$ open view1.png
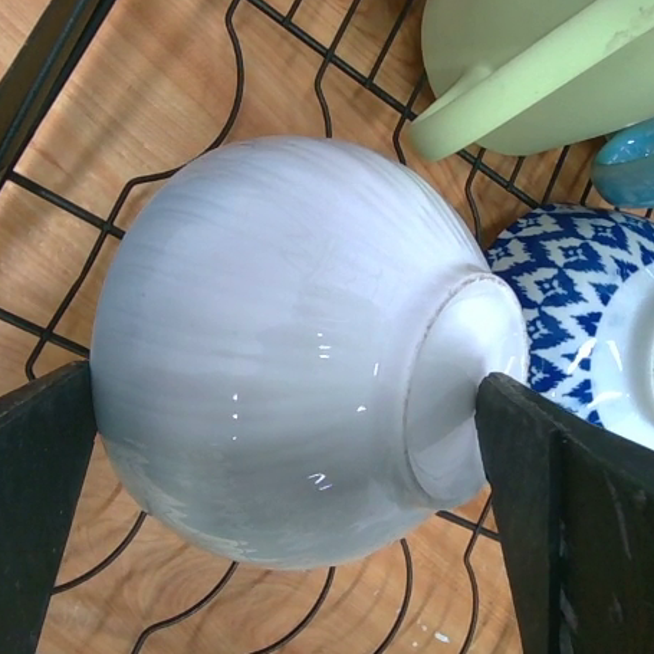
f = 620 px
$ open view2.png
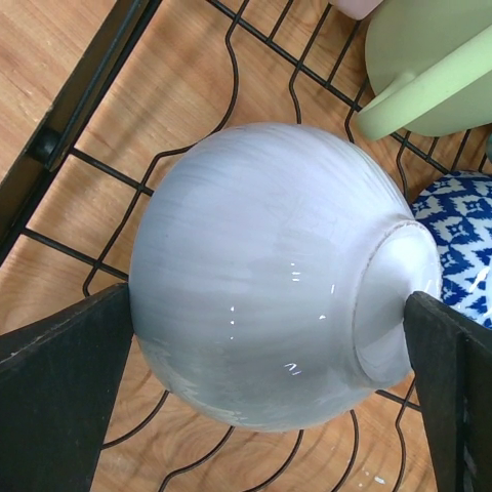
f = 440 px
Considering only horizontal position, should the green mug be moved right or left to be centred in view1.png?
left
